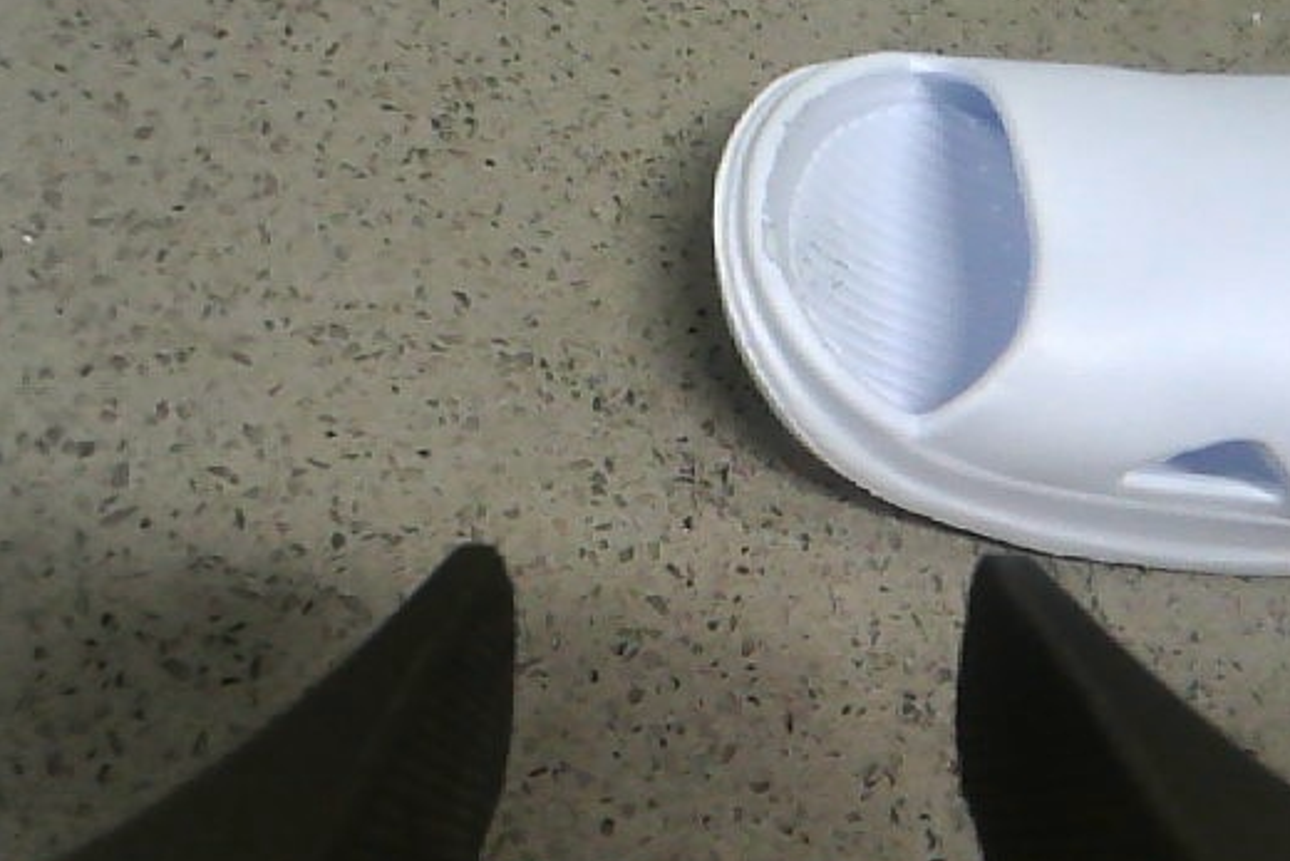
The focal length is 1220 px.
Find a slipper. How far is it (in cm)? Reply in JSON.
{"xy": [1110, 313], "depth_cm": 19.5}
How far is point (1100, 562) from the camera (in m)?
0.22
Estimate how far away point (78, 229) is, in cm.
18.7
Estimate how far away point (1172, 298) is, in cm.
19.8
